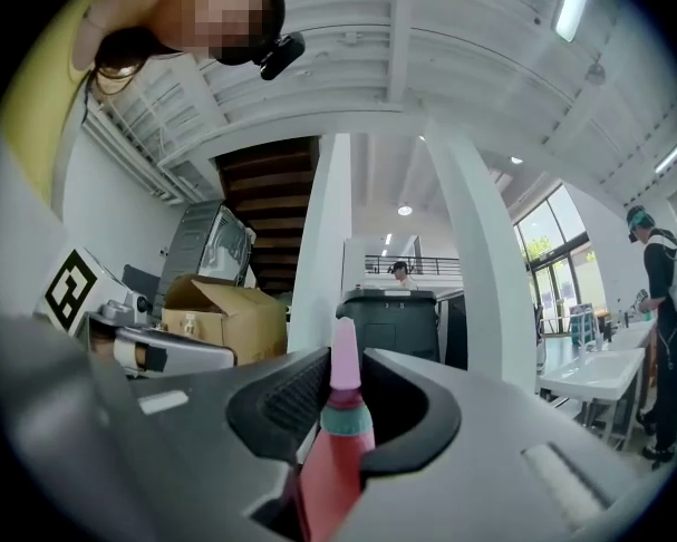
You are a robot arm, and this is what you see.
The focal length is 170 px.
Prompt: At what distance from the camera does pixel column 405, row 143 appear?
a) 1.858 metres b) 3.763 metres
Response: b

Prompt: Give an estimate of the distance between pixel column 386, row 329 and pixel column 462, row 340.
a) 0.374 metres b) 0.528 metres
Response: b

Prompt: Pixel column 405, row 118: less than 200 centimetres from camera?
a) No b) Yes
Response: b

